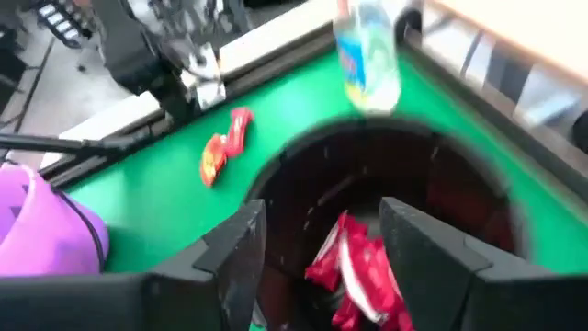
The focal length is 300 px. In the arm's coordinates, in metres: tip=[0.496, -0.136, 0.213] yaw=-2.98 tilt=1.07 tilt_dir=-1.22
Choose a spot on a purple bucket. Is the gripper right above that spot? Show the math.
Purple bucket: at (53, 234)
Going straight down, the gripper lands at: (379, 316)
Error right in the picture ≈ -0.328 m
Error up in the picture ≈ 0.089 m
Picture right, in the arm's axes = (cos(yaw), sin(yaw)) = (cos(-2.98), sin(-2.98)) = (-0.987, -0.161)
Picture up, in the arm's axes = (-sin(yaw), cos(yaw)) = (0.161, -0.987)
Move = error right · picture right + error up · picture up = -0.328 · (-0.987, -0.161) + 0.089 · (0.161, -0.987) = (0.338, -0.035) m
New position = tip + move = (0.496, -0.136) + (0.338, -0.035) = (0.834, -0.171) m
Length of the move = √(0.338² + (-0.035)²) = 0.340 m
Lined up (within 0.02 m)? 0.340 ≥ 0.02, so no
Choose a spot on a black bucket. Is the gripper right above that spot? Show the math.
Black bucket: at (362, 160)
Going straight down, the gripper lands at: (379, 316)
Error right in the picture ≈ 0.011 m (as if seen from straight overhead; perspective puts the point's pixel left of the landing spot)
Error up in the picture ≈ 0.118 m
Picture right, in the arm's axes = (cos(yaw), sin(yaw)) = (cos(-2.98), sin(-2.98)) = (-0.987, -0.161)
Picture up, in the arm's axes = (-sin(yaw), cos(yaw)) = (0.161, -0.987)
Move = error right · picture right + error up · picture up = 0.011 · (-0.987, -0.161) + 0.118 · (0.161, -0.987) = (0.008, -0.118) m
New position = tip + move = (0.496, -0.136) + (0.008, -0.118) = (0.504, -0.254) m
Length of the move = √(0.008² + (-0.118)²) = 0.118 m
Lined up (within 0.02 m)? 0.118 ≥ 0.02, so no
